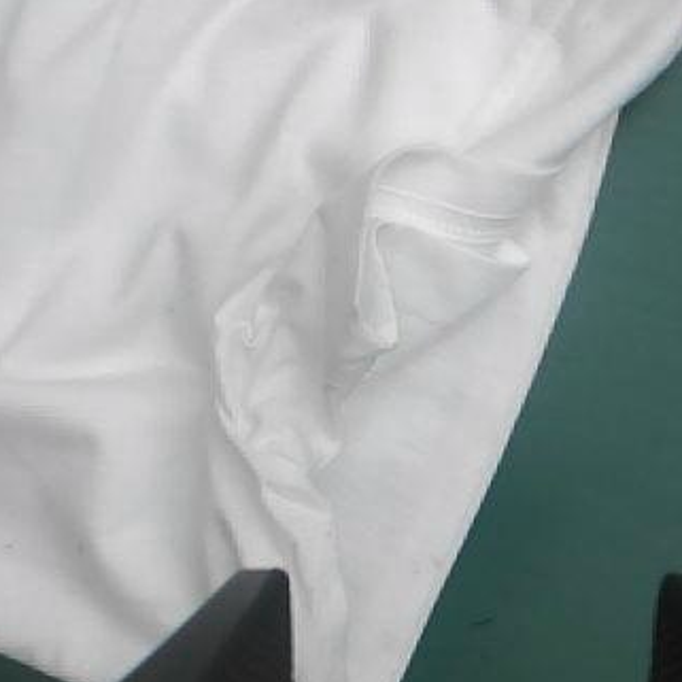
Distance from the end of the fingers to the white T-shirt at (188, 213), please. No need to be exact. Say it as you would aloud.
twenty centimetres
